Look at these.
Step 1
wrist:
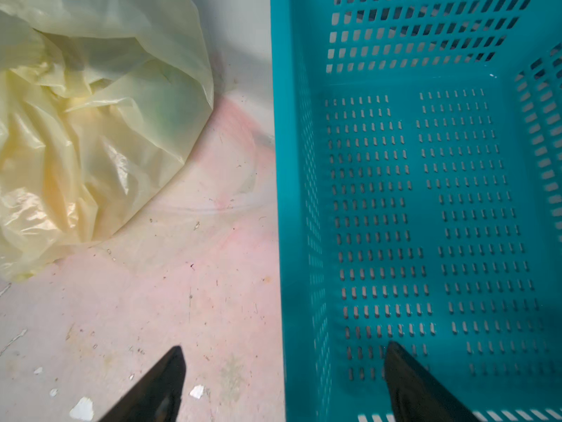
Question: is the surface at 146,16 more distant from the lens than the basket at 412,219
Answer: Nope

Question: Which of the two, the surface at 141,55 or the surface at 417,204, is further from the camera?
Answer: surface at 417,204

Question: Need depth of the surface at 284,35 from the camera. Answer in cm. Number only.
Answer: 14.5

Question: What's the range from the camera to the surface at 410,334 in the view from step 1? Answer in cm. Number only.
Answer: 20.0

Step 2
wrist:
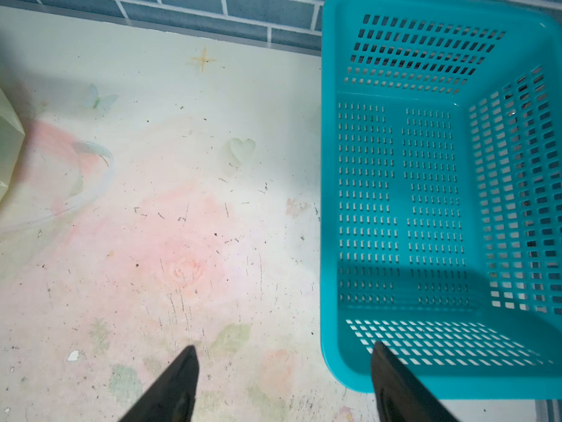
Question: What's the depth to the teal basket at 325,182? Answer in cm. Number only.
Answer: 20.3

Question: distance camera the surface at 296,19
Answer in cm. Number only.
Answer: 33.8

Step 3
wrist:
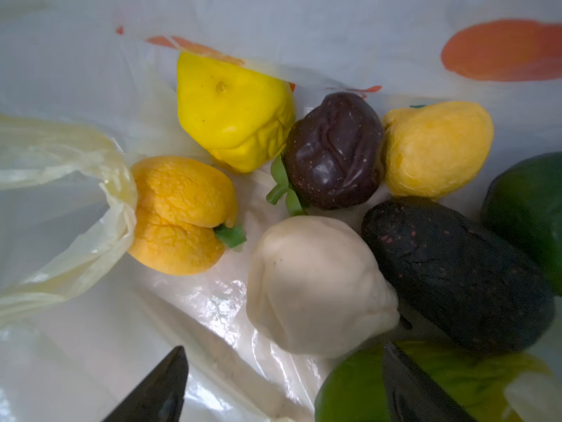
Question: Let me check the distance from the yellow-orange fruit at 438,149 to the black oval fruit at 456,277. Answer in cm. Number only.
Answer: 5.9

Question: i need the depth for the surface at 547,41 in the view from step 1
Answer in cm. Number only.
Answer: 20.7

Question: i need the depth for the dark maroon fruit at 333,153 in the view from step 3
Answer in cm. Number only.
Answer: 12.1

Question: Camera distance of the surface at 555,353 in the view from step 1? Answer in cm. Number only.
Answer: 19.0

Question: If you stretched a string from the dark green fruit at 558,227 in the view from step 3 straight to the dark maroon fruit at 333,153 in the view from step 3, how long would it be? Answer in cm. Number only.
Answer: 10.2

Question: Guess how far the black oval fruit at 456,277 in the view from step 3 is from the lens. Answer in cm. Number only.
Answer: 10.7

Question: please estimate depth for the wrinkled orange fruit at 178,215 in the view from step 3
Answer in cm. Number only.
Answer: 12.4

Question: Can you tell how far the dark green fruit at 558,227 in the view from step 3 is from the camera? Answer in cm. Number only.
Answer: 10.4

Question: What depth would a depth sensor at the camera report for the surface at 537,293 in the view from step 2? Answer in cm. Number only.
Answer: 24.6

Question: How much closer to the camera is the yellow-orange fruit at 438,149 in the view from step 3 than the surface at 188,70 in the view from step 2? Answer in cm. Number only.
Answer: 21.4

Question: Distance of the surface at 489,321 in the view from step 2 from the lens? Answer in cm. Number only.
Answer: 27.5

